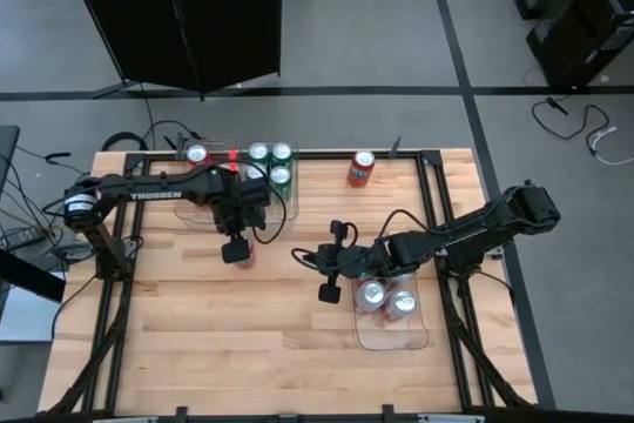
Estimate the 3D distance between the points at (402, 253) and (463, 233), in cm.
11.6
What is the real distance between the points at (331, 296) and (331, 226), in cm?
15.6
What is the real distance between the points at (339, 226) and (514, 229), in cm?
33.8
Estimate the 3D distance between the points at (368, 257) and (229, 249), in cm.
30.8
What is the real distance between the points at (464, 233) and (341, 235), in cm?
25.8
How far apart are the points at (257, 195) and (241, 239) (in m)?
0.132
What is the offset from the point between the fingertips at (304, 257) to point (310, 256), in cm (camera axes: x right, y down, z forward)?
1.3, -0.5, -2.1
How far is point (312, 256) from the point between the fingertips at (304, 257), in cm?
3.3
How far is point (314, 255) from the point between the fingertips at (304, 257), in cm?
3.6
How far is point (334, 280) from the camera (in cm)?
83.8
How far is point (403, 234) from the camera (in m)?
0.746
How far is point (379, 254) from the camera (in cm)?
73.6
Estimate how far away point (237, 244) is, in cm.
83.9
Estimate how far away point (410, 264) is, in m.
0.734
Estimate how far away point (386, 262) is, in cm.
73.7
